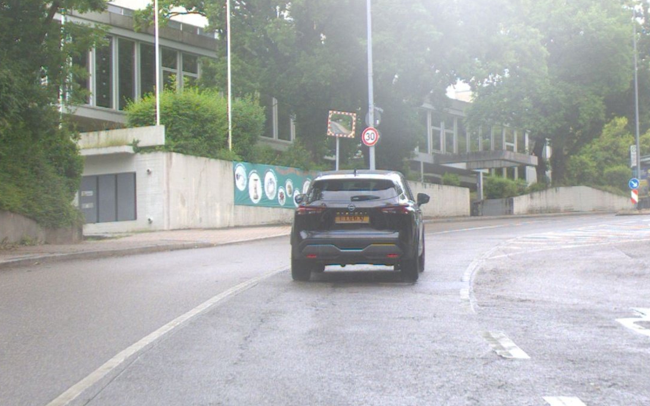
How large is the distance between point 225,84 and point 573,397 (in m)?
61.4

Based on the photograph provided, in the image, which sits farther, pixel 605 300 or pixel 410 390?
pixel 605 300

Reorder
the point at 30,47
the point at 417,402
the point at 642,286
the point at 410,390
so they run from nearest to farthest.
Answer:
the point at 417,402 < the point at 410,390 < the point at 642,286 < the point at 30,47

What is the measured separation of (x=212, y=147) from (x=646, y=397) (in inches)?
2032

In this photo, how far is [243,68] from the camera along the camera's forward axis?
7220cm

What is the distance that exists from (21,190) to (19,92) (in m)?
2.01

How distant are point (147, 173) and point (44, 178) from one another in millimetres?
18934

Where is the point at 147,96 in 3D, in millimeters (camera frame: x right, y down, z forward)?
(-5681, -3412, 65407)

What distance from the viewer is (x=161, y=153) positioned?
6409cm

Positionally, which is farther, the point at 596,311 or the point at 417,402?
the point at 596,311

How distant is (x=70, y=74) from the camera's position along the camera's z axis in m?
49.1

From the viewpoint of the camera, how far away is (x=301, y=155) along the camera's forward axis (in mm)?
74997

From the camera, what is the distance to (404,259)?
2788 centimetres

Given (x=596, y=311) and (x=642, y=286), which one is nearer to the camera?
(x=596, y=311)

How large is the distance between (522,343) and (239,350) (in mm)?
2641

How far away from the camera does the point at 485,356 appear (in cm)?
1720

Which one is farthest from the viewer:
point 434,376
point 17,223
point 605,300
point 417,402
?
point 17,223

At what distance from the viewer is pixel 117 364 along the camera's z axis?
16331mm

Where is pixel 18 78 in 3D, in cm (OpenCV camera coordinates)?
(-628, -253, 4180)

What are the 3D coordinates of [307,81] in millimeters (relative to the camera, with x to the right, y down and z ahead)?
(-654, -4351, 73652)

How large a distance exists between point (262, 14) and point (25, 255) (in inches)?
1551

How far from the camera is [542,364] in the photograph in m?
16.4

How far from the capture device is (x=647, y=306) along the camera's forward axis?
2465 centimetres
